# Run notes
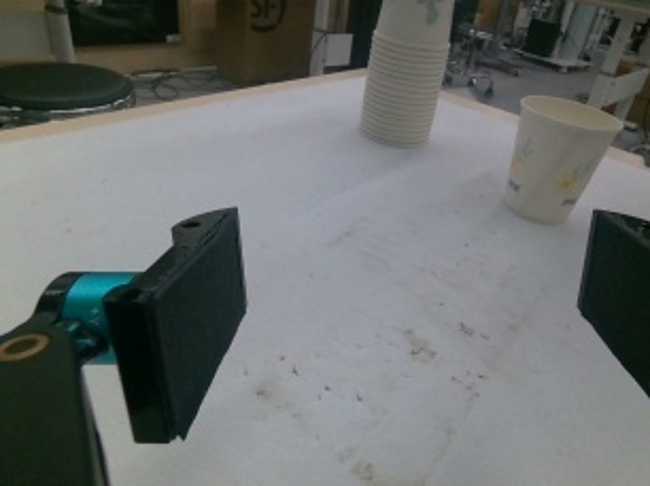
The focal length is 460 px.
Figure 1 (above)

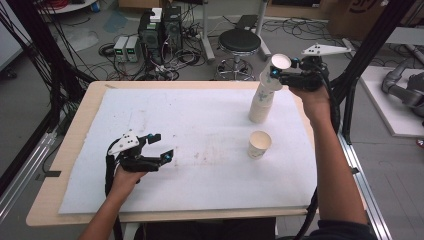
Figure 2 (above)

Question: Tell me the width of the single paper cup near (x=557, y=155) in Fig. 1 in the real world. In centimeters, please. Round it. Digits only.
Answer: 6

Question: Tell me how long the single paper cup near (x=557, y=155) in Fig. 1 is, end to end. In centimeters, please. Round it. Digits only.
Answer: 10

